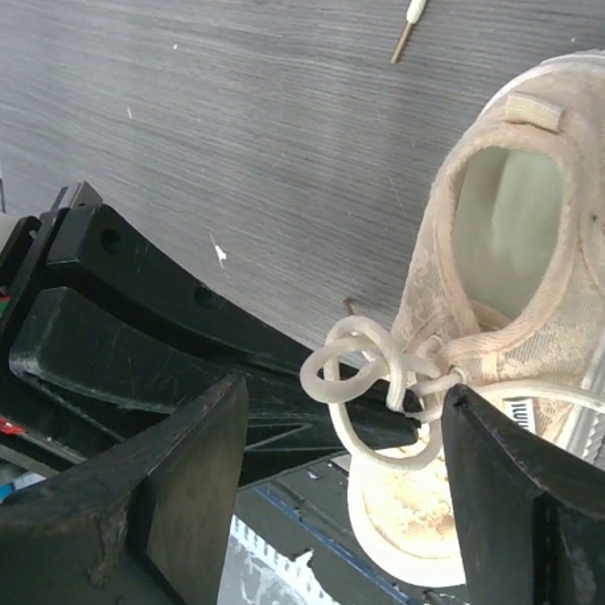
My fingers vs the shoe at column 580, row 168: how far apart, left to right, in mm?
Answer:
right: 61mm
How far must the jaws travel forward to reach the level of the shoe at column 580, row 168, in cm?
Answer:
about 4.2cm
